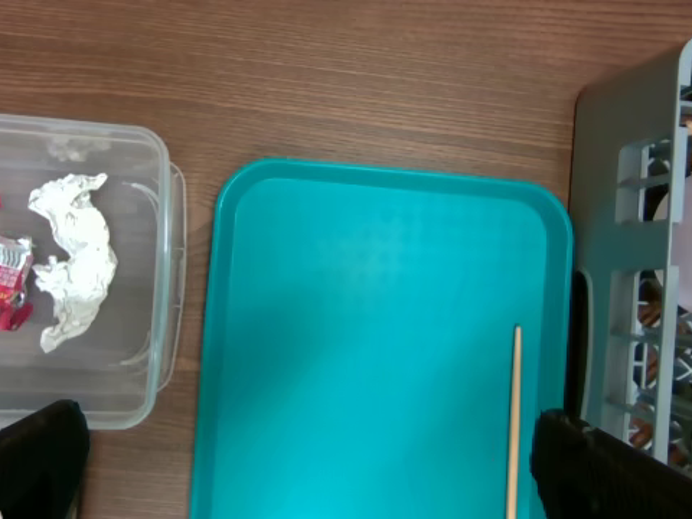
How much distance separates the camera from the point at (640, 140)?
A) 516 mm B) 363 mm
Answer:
B
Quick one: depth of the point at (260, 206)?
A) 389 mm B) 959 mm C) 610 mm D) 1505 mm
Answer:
A
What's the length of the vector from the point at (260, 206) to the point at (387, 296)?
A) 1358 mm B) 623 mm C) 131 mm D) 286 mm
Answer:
C
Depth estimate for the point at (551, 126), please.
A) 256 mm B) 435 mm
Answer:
B
